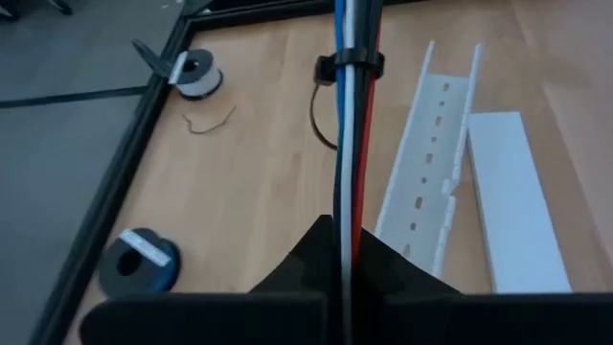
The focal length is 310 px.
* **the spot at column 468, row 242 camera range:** 10 inches.
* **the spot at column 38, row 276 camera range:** 52 inches.
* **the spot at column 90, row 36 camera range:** 87 inches.
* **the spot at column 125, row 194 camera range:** 14 inches.
